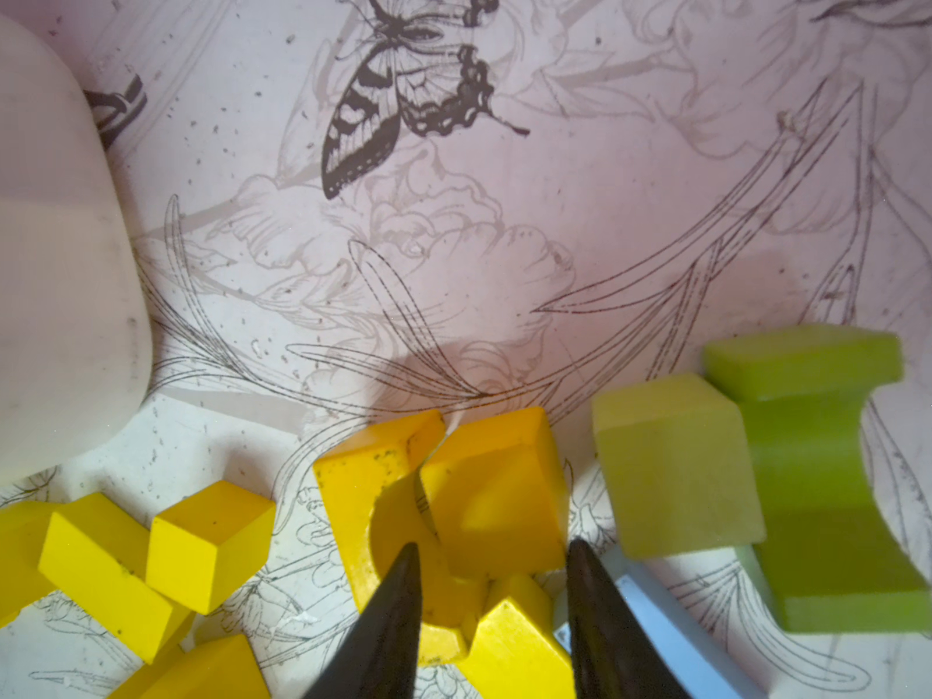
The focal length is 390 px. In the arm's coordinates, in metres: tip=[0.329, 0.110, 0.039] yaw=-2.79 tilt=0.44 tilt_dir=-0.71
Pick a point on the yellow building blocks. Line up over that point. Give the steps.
Yellow building blocks: at (494, 477)
Where the gripper would land: (496, 564)
Error right in the picture ≈ 0.000 m
Error up in the picture ≈ 0.021 m
Picture right, in the arm's axes = (cos(yaw), sin(yaw)) = (cos(-2.79), sin(-2.79)) = (-0.939, -0.344)
Picture up, in the arm's axes = (-sin(yaw), cos(yaw)) = (0.344, -0.939)
Move = error right × picture right + error up × picture up = 0.000 × (-0.939, -0.344) + 0.021 × (0.344, -0.939) = (0.007, -0.020) m
Target = tip + move = (0.329, 0.110) + (0.007, -0.020) = (0.336, 0.090) m
Length of the move = √(0.007² + (-0.020)²) = 0.021 m
Already lined up (within 0.02 m)? 0.021 ≥ 0.02, so no
